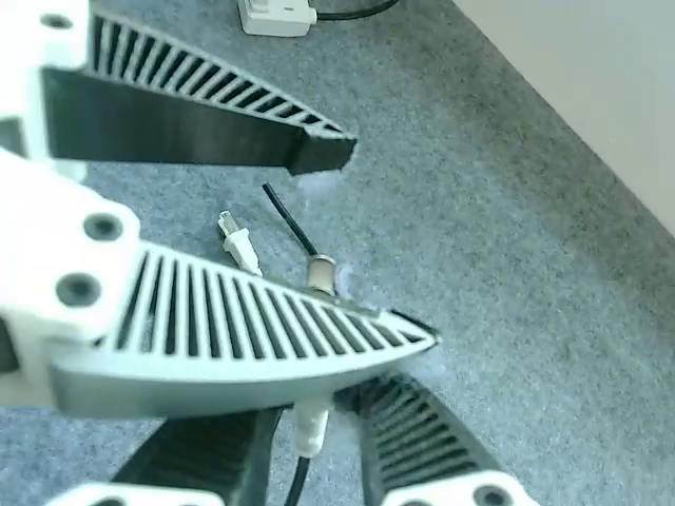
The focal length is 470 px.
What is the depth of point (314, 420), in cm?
12.0
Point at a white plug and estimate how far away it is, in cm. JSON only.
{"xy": [280, 18], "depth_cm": 33.7}
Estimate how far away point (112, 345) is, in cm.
6.2
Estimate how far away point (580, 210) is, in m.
0.442
